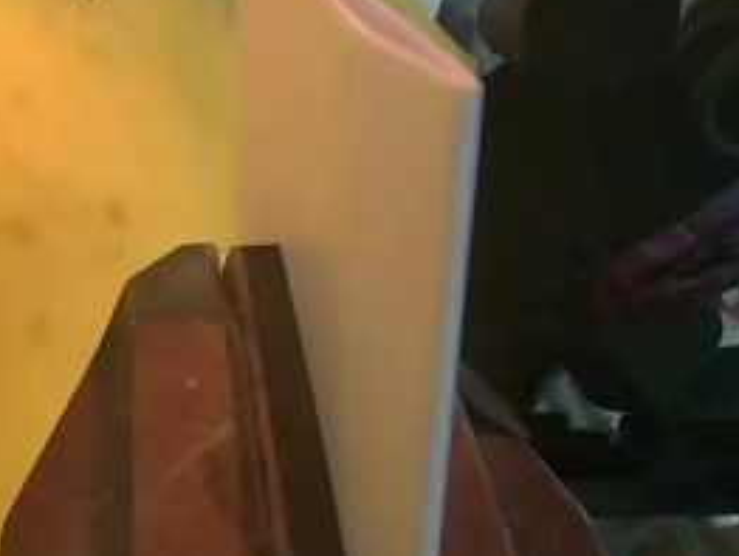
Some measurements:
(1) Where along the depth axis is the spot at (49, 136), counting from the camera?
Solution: 217 mm
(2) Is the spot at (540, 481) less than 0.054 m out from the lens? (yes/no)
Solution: No
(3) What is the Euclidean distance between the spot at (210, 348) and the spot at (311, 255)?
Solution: 10 mm
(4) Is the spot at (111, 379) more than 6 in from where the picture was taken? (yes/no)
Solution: No
